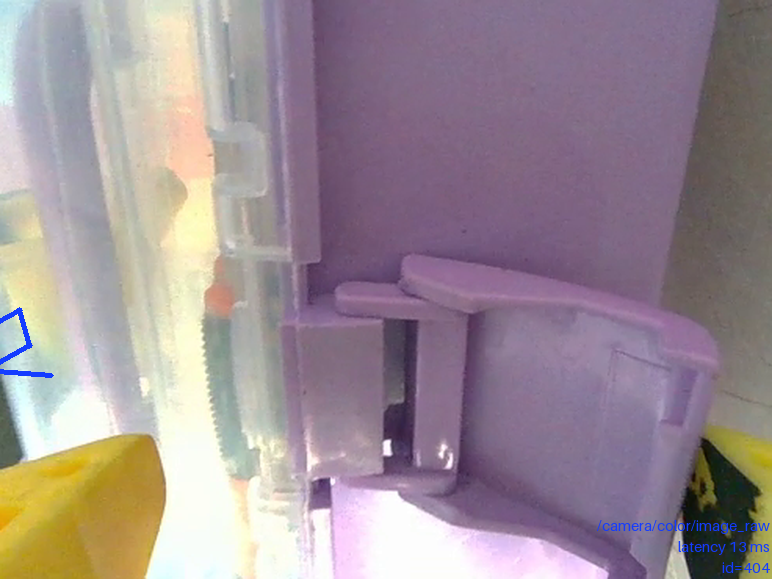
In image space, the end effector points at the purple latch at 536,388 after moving up.
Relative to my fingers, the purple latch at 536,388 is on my right.
